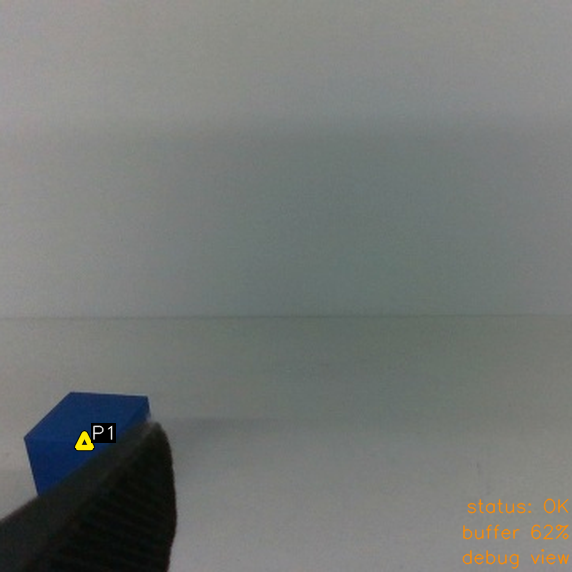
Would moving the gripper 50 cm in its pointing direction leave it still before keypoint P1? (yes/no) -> no
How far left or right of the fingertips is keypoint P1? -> Estimate: 15 cm left.
